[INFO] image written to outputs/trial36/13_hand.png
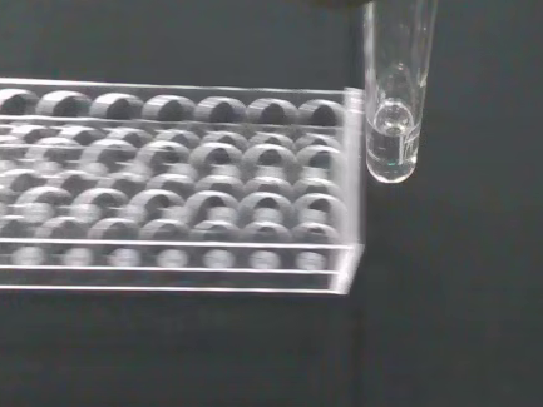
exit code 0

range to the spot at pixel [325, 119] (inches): 17.3
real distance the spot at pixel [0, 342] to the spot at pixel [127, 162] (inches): 4.4
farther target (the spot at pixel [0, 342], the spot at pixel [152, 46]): spot at pixel [152, 46]
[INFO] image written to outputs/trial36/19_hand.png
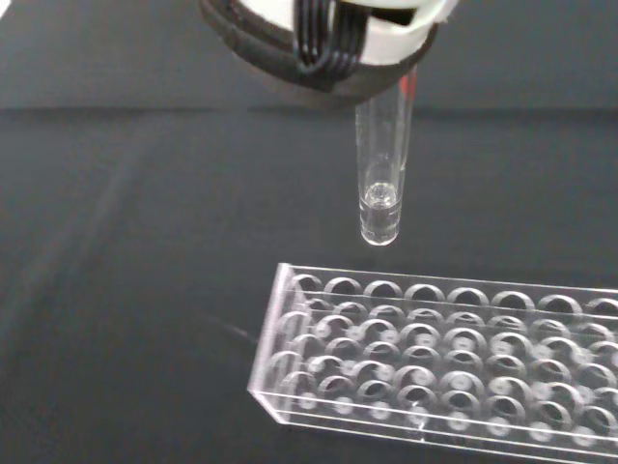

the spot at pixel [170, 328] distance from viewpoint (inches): 17.3
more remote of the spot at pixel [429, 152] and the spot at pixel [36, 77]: spot at pixel [36, 77]
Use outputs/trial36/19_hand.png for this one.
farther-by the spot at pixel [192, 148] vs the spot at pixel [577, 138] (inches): 2.8
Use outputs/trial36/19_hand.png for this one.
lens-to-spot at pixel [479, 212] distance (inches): 17.5
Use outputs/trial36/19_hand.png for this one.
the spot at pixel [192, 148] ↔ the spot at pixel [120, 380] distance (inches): 8.3
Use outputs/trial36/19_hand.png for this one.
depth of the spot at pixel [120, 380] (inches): 16.8
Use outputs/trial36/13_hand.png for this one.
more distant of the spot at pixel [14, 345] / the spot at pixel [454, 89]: spot at pixel [454, 89]
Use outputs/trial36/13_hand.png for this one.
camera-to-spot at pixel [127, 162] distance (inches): 16.8
